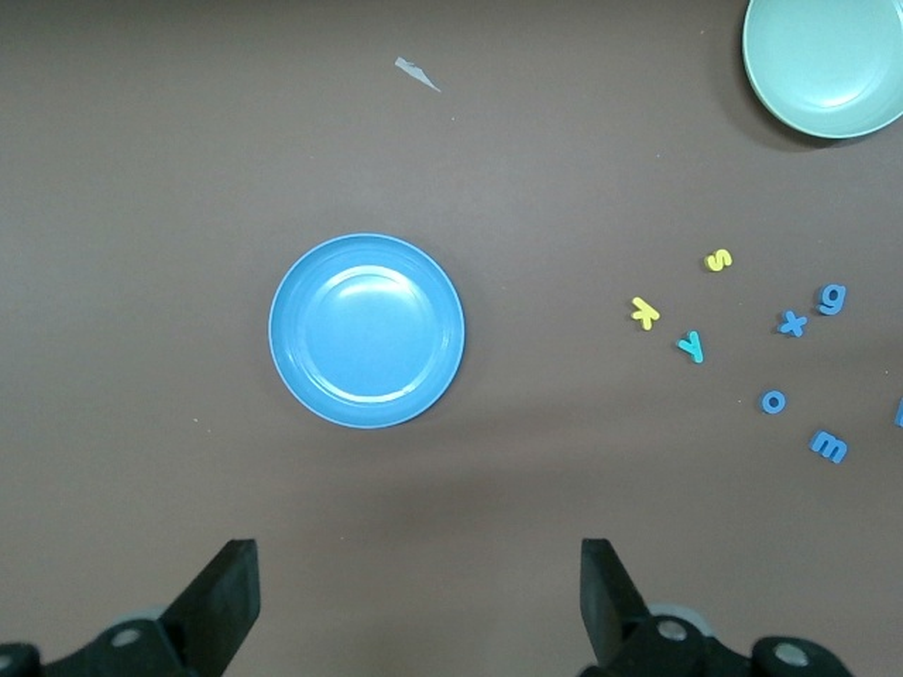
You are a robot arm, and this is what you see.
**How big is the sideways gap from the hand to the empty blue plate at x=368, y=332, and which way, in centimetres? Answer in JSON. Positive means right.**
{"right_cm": -8.1}

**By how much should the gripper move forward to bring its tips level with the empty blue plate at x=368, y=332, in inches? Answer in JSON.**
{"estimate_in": 16.1}

